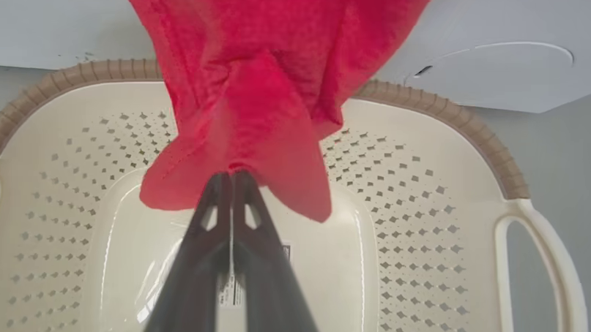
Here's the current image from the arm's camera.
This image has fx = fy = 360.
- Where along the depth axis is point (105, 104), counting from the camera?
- ~21.5 cm
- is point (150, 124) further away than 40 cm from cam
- No
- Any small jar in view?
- No
